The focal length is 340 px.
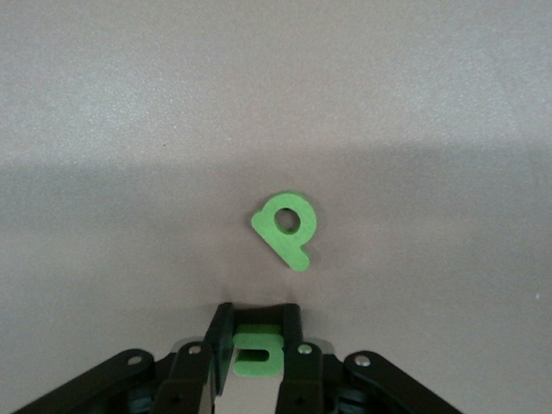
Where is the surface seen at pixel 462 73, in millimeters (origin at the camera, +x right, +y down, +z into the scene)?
(74, -55, 134)

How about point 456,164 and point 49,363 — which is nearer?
point 456,164

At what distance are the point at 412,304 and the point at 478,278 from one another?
31mm

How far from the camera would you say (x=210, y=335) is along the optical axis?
132 mm

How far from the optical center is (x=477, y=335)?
6.11 inches

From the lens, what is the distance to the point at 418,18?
0.13 metres

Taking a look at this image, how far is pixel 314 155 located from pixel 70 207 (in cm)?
11.2

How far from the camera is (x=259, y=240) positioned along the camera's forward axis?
150 mm

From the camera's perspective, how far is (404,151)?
0.14 metres

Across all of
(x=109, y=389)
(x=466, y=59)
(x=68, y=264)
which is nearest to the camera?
(x=109, y=389)

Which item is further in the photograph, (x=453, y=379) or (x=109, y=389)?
(x=453, y=379)

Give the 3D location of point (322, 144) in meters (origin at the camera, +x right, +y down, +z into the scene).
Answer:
(0.018, -0.028, 0.141)

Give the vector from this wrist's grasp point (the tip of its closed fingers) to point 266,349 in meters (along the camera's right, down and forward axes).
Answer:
(0.005, 0.000, -0.016)

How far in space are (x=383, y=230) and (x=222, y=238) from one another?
71 mm

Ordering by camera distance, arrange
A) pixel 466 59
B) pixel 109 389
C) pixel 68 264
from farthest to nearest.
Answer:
pixel 68 264 → pixel 466 59 → pixel 109 389

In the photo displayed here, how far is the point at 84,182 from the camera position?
0.484 ft

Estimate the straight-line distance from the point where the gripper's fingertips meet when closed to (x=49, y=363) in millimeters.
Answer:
105

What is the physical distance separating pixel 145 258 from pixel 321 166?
0.296 ft

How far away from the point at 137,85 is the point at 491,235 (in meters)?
0.17

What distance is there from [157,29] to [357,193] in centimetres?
10.7

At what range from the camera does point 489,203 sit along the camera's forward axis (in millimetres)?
143

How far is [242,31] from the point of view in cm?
13.4

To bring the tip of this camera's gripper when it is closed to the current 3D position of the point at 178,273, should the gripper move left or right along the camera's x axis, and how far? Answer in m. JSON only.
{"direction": "left", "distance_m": 0.036}

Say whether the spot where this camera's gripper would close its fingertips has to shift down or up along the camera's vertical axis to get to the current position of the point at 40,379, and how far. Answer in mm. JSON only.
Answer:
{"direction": "down", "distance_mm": 23}

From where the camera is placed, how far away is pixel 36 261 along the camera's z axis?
156 millimetres

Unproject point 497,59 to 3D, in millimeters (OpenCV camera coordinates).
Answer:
(87, -60, 133)

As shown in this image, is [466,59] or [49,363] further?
[49,363]
